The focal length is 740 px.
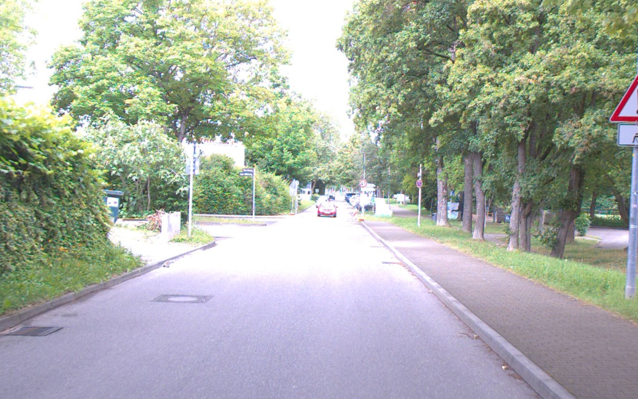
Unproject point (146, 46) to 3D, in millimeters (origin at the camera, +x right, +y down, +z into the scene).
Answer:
(-8381, -7074, 36660)

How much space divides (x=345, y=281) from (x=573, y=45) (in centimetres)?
895

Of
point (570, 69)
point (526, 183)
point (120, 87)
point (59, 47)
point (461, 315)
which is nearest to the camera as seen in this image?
point (461, 315)

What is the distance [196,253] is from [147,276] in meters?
5.55

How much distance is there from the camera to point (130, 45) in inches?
1425

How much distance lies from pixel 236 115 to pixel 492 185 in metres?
17.0

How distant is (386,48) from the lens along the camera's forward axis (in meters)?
24.7

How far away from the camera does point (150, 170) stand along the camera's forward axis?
24.9 metres

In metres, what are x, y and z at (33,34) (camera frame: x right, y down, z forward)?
(-13.95, -7.71, 37.22)

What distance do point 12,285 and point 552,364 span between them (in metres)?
6.98

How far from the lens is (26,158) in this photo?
11811mm

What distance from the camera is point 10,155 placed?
11560mm

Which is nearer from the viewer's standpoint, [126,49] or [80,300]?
[80,300]

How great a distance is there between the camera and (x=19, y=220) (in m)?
11.2

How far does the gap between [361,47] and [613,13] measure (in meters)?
18.3

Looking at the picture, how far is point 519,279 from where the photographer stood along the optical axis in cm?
1364

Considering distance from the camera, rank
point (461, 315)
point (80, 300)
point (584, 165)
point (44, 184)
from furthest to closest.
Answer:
point (584, 165), point (44, 184), point (80, 300), point (461, 315)

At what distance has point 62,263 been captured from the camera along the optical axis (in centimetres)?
1162

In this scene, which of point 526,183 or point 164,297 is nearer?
point 164,297

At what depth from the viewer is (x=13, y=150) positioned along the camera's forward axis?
10.9m

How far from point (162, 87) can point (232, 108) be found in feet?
13.4

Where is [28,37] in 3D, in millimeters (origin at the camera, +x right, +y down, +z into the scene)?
(-14674, -7812, 38413)
